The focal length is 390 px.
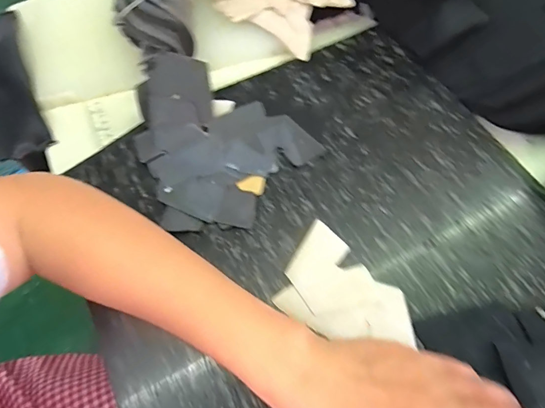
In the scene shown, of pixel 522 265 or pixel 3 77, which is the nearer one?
pixel 522 265

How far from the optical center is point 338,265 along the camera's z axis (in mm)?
329

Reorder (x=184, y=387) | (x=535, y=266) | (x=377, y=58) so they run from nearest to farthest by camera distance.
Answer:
(x=184, y=387)
(x=535, y=266)
(x=377, y=58)

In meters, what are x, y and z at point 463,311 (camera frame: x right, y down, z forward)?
(0.145, 0.081, 0.311)

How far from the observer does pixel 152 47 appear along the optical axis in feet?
1.30

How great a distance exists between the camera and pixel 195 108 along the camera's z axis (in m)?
0.37

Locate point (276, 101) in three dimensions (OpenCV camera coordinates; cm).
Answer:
(0.4, -10.9, 40.6)

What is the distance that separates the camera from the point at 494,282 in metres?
0.32

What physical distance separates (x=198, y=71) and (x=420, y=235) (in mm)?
250

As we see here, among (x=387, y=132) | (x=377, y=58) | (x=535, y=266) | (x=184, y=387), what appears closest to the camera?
(x=184, y=387)

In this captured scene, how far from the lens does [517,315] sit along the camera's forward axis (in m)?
0.31

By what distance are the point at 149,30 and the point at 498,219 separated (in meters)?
0.38

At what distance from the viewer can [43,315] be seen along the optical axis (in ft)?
3.52

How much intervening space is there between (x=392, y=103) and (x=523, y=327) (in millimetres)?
228

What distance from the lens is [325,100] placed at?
0.41m

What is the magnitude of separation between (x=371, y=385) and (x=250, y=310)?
8.4 cm

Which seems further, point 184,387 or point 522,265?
point 522,265

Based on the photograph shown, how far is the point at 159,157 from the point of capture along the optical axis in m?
0.37

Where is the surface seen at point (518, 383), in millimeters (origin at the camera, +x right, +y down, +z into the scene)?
(167, 122, 283)

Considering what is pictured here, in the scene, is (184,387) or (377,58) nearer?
(184,387)

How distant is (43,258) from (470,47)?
415 millimetres

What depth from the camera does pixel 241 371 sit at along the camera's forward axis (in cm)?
25.0

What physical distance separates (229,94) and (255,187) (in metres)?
0.12
